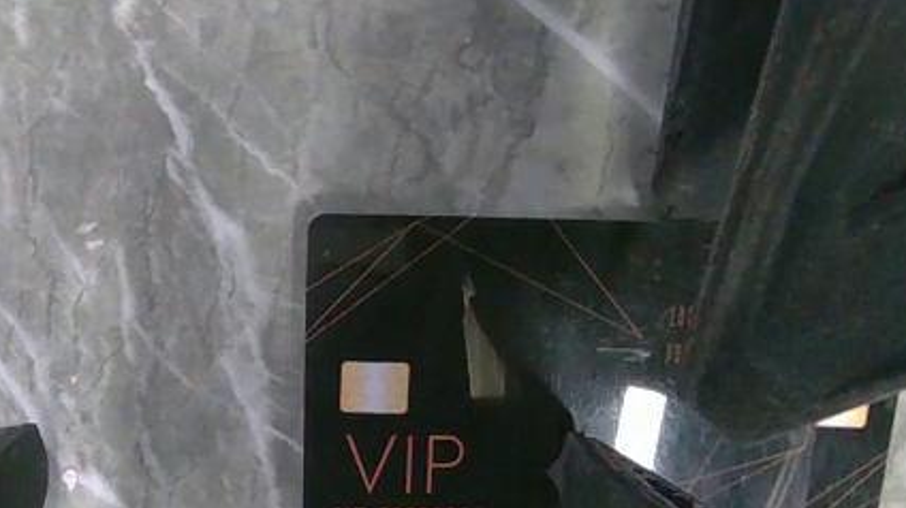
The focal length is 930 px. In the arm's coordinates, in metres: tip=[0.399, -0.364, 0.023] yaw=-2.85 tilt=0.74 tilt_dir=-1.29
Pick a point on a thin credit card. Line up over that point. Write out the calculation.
Thin credit card: pixel (501, 327)
Going straight down, the gripper lands at: (300, 443)
Offset right in the image ~ 0.032 m
Offset up in the image ~ 0.021 m
Image right, in the arm's axes = (cos(yaw), sin(yaw)) = (cos(-2.85), sin(-2.85)) = (-0.958, -0.287)
Image up, in the arm's axes = (-sin(yaw), cos(yaw)) = (0.287, -0.958)
Move = offset right * image right + offset up * image up = 0.032 * (-0.958, -0.287) + 0.021 * (0.287, -0.958) = (-0.025, -0.029) m
New position = tip + move = (0.399, -0.364) + (-0.025, -0.029) = (0.374, -0.393) m
Length of the move = sqrt((-0.025)**2 + (-0.029)**2) = 0.038 m
Lined up already (within 0.02 m)? 0.038 >= 0.02, so no
